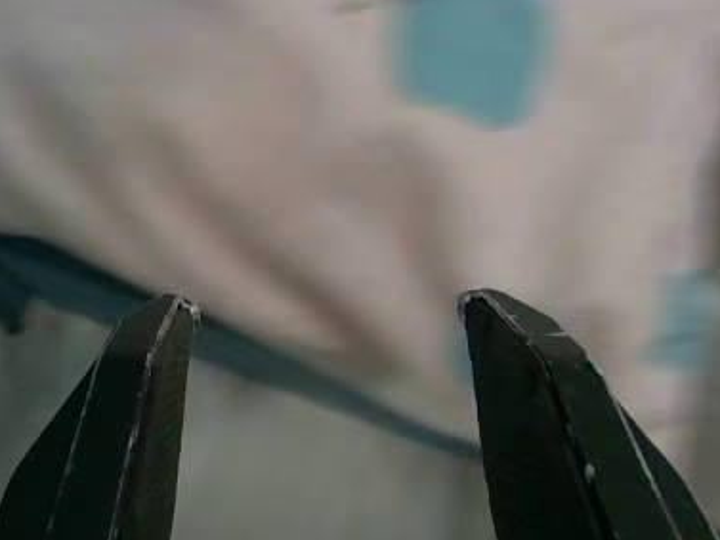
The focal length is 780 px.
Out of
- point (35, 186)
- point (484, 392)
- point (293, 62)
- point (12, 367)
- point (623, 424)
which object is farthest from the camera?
point (12, 367)

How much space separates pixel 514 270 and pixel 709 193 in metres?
0.126

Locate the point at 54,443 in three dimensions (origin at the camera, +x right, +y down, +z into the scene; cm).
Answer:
(-3.1, 1.8, 7.8)

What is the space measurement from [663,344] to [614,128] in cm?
6.9

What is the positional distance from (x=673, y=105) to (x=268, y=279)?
0.139 meters

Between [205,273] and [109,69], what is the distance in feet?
0.258

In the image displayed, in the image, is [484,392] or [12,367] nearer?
[484,392]

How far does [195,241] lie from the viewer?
0.270 meters

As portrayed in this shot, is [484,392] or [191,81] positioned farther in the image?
[191,81]

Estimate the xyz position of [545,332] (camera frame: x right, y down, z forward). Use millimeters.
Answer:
(22, 7, 97)

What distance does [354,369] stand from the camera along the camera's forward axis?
0.297 metres

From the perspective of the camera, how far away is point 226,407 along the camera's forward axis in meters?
0.740

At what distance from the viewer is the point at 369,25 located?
231mm

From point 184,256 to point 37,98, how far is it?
0.246 feet

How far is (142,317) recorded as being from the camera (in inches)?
3.87

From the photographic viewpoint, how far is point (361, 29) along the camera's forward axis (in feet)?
0.757

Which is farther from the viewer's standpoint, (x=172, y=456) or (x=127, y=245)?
(x=127, y=245)

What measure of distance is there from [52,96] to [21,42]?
0.021m

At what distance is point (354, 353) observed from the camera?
0.928 feet

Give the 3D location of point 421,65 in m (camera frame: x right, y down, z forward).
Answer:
(0.018, -0.061, 0.233)

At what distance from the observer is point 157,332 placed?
0.093 metres

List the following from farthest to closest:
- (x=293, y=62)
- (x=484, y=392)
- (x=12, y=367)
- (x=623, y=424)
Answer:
(x=12, y=367) > (x=293, y=62) > (x=484, y=392) > (x=623, y=424)

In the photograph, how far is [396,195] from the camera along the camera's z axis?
23.8 cm
